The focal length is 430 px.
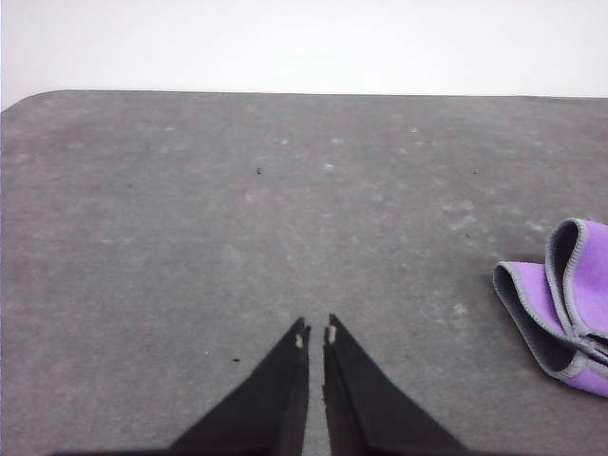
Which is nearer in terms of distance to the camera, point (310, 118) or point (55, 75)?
point (310, 118)

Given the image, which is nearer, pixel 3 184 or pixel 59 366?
pixel 59 366

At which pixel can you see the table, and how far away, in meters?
[190, 218], 0.379 meters

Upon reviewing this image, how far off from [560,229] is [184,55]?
0.569 metres

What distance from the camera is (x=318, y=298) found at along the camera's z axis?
301 mm

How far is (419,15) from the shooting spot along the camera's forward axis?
2.120 feet

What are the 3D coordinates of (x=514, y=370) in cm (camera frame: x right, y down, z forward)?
(11.7, 8.5, 25.6)

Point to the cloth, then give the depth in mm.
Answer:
(570, 304), 270 mm

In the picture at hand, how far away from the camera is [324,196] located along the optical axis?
16.66 inches

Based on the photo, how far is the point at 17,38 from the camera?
0.620 metres

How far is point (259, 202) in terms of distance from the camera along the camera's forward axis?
407 millimetres

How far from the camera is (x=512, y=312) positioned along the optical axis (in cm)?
29.2

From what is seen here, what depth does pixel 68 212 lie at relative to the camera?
1.244 ft

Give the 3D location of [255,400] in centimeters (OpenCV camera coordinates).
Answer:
(-1.1, 3.3, 8.1)

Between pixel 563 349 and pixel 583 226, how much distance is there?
0.089 metres

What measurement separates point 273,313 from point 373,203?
6.81 inches

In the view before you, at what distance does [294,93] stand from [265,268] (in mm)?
446

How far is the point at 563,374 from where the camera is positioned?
0.241 metres

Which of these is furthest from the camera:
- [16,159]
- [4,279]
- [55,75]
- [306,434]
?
[55,75]
